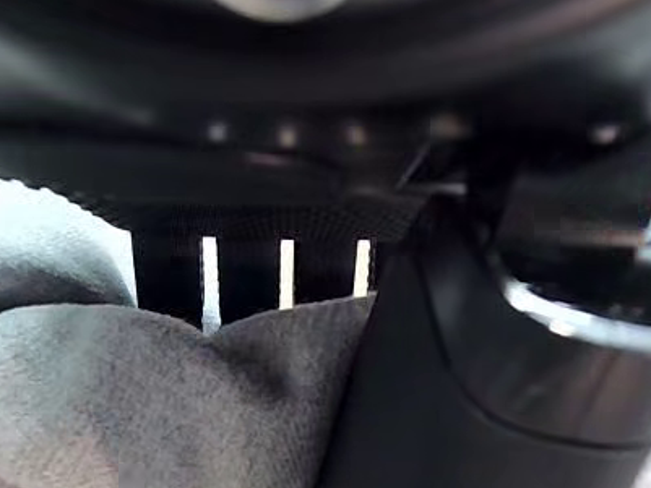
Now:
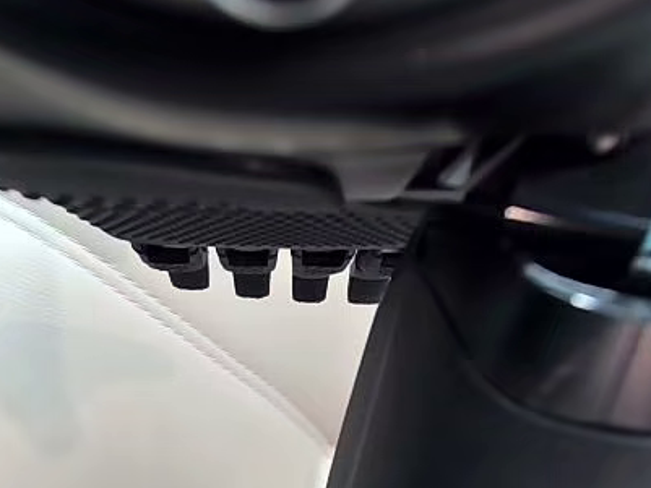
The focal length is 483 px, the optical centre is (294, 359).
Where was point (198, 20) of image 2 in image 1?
on the gripper
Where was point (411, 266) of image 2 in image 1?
on the gripper
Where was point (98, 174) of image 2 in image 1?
on the gripper
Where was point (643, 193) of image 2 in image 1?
on the gripper
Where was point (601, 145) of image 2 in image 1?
on the gripper
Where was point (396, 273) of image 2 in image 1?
on the gripper
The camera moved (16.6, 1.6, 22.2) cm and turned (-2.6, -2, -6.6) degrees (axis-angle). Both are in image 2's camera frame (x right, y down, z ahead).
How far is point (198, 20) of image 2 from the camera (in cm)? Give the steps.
Same point in image 1: it moves with the camera, so can't triangulate
Estimated depth ≈ 4.2 cm
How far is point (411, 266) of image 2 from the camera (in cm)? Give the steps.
Same point in image 1: it moves with the camera, so can't triangulate
Estimated depth ≈ 6.2 cm
